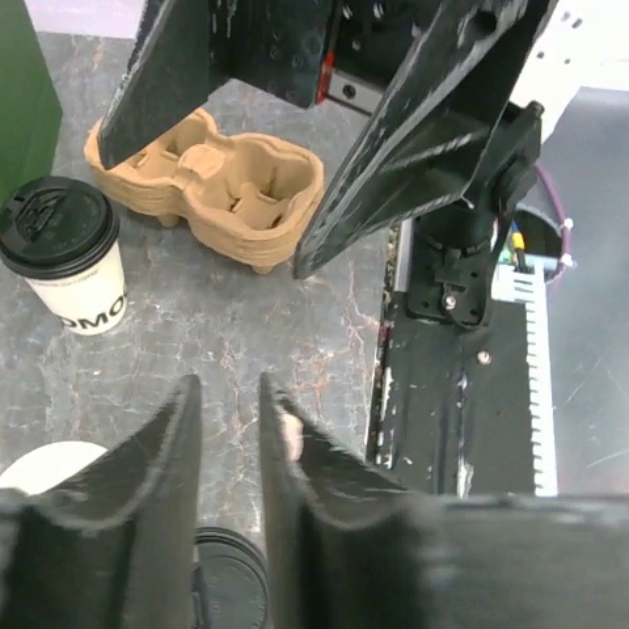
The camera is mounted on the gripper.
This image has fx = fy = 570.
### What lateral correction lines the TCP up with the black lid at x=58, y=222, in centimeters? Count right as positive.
-12.4

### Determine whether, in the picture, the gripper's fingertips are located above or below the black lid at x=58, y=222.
below

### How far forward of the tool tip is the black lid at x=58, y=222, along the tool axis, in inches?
9.1

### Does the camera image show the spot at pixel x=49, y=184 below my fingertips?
no

